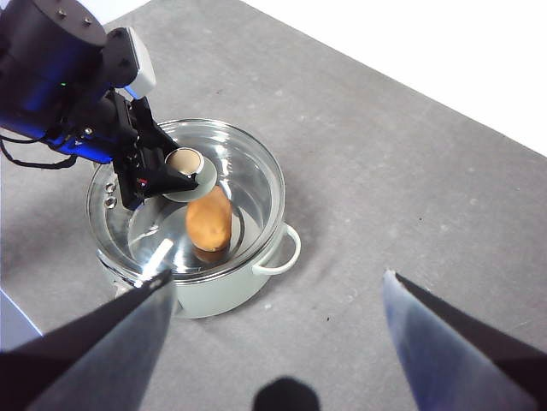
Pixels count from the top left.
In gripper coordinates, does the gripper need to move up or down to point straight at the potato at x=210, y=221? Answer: Down.
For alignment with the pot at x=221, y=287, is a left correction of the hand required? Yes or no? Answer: Yes.
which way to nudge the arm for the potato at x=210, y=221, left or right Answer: Left.
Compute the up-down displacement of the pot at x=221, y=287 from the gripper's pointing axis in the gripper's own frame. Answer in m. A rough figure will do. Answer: 0.18 m down.
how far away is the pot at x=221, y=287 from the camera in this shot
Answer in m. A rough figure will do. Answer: About 0.45 m.
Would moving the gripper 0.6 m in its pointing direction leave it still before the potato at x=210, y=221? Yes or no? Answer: No.
